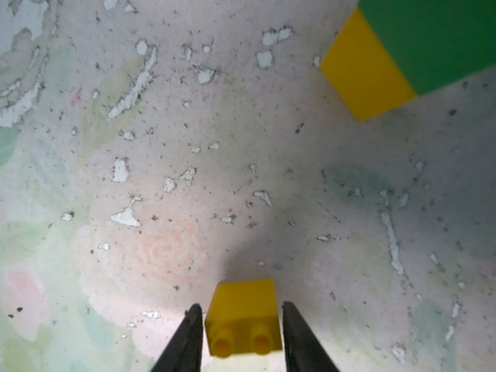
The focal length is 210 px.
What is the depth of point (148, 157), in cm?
11.2
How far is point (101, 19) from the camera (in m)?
0.11
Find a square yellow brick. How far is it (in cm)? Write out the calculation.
Position in the image: (241, 318)
Edges: (205, 323), (277, 315)
Size in the image = √((277 - 205)² + (323 - 315)²) = 72 px
Actual size ≈ 2.9 cm
Depth = focal length × actual size / size in the image = 210 × 2.9 / 72 = 8.5 cm
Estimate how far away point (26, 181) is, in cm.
12.0
